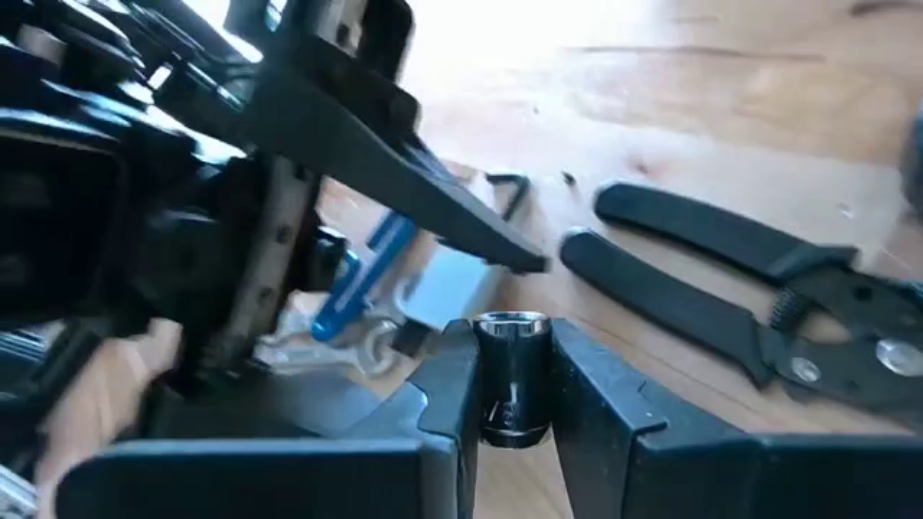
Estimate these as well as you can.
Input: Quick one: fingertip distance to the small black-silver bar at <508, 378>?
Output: 1.8 cm
